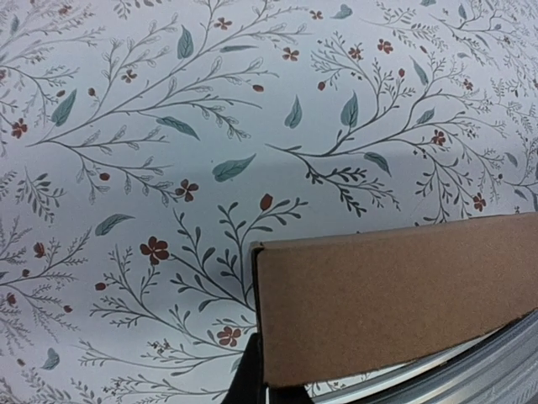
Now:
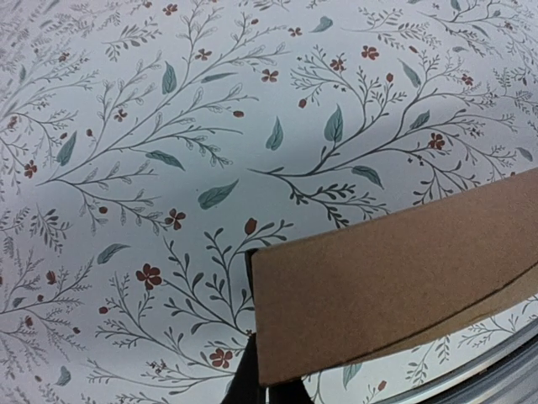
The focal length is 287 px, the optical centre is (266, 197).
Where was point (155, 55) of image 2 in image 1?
[170, 18]
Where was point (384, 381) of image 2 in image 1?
hidden
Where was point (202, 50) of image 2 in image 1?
[221, 18]
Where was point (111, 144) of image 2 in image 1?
[117, 106]
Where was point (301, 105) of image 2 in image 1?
[320, 87]
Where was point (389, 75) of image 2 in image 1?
[401, 70]
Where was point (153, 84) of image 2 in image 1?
[167, 47]
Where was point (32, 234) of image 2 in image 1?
[18, 201]
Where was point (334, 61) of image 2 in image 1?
[352, 50]
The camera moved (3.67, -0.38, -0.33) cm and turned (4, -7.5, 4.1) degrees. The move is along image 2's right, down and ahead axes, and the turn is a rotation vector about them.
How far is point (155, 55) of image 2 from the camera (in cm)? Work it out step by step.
Match in image 1: (170, 18)
Lens distortion: too large to triangulate
Estimated depth ~ 22.4 cm
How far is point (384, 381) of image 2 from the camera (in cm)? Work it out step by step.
Match in image 1: hidden, so can't triangulate
Estimated depth ~ 17.1 cm
